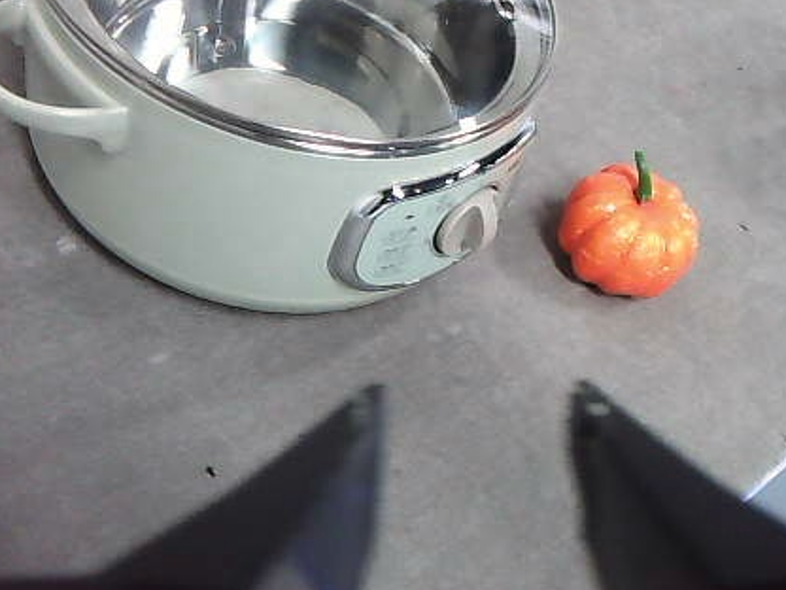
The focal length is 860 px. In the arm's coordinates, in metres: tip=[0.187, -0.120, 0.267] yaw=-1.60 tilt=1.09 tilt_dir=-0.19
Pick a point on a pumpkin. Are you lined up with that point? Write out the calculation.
Pumpkin: pixel (630, 231)
Spot straight below the gripper: below the image
Error right in the image ≈ 0.154 m
Error up in the image ≈ 0.251 m
Image right, in the arm's axes = (cos(yaw), sin(yaw)) = (cos(-1.60), sin(-1.60)) = (-0.029, -1.000)
Image up, in the arm's axes = (-sin(yaw), cos(yaw)) = (1.000, -0.029)
Move = error right × image right + error up × image up = 0.154 × (-0.029, -1.000) + 0.251 × (1.000, -0.029) = (0.247, -0.161) m
New position = tip + move = (0.187, -0.120) + (0.247, -0.161) = (0.434, -0.281) m
Length of the move = √(0.247² + (-0.161)²) = 0.295 m
Lined up (within 0.02 m)? 0.295 ≥ 0.02, so no
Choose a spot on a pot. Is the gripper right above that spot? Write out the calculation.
Pot: pixel (203, 208)
Spot straight below the gripper: below the image
Error right in the image ≈ -0.066 m
Error up in the image ≈ 0.176 m
Image right, in the arm's axes = (cos(yaw), sin(yaw)) = (cos(-1.60), sin(-1.60)) = (-0.029, -1.000)
Image up, in the arm's axes = (-sin(yaw), cos(yaw)) = (1.000, -0.029)
Move = error right × image right + error up × image up = -0.066 × (-0.029, -1.000) + 0.176 × (1.000, -0.029) = (0.178, 0.061) m
New position = tip + move = (0.187, -0.120) + (0.178, 0.061) = (0.365, -0.059) m
Length of the move = √(0.178² + 0.061²) = 0.188 m
Lined up (within 0.02 m)? 0.188 ≥ 0.02, so no
